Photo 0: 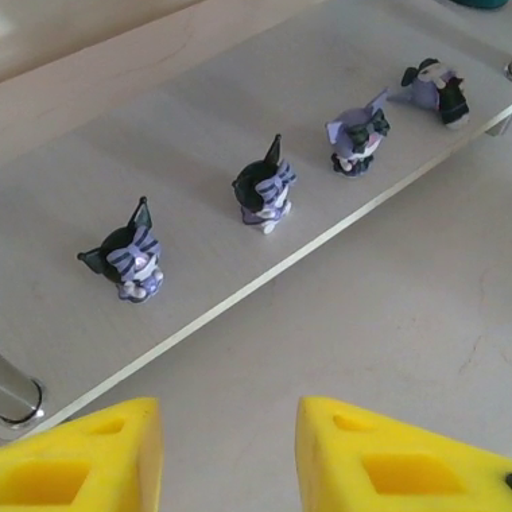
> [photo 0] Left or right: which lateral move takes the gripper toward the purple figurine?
Left.
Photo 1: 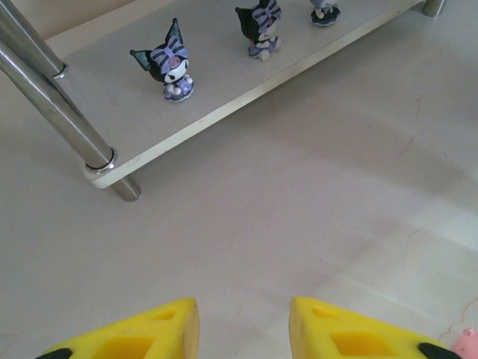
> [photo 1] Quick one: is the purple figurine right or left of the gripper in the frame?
Right.
